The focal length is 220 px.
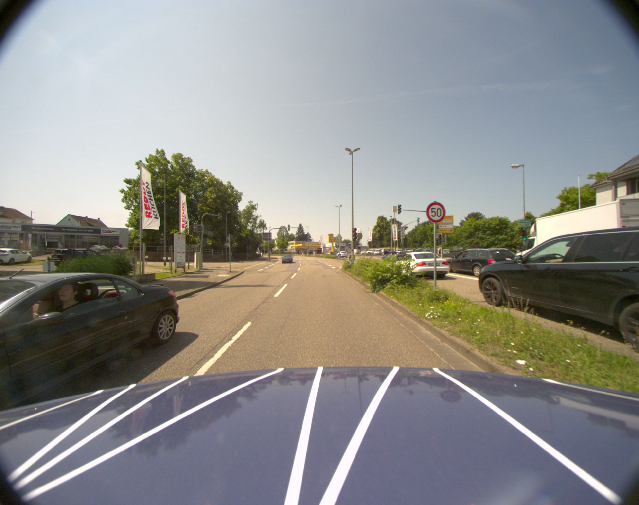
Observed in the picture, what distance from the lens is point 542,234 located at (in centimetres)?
1319

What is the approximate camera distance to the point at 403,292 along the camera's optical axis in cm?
708

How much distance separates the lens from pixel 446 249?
5581cm

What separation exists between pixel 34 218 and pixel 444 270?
117511 mm

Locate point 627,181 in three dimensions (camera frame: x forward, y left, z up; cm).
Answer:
(2060, -2813, 670)

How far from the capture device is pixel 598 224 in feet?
32.7

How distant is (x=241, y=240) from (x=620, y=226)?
53331 millimetres

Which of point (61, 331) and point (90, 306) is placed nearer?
point (61, 331)

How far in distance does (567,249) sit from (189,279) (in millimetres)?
16398

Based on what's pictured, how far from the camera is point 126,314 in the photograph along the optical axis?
3.28 meters

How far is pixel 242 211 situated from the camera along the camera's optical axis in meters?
57.1

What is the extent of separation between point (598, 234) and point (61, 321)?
17.2m

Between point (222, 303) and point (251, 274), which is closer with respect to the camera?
point (222, 303)

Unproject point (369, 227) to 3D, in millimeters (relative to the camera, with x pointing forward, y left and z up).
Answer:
(61772, -13476, 7419)

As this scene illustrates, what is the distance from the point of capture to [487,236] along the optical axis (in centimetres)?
4963

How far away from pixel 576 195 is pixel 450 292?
3734 cm

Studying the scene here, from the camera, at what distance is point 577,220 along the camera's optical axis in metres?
10.9

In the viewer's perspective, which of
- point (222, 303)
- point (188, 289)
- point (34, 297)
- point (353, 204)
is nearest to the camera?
point (34, 297)

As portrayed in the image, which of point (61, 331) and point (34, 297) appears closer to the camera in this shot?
point (61, 331)

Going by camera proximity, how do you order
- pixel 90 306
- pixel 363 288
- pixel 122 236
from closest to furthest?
pixel 90 306, pixel 363 288, pixel 122 236

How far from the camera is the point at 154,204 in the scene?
1526cm

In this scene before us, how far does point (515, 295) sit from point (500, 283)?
668 mm

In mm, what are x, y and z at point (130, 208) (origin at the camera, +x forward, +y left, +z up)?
(40163, 34003, 8274)
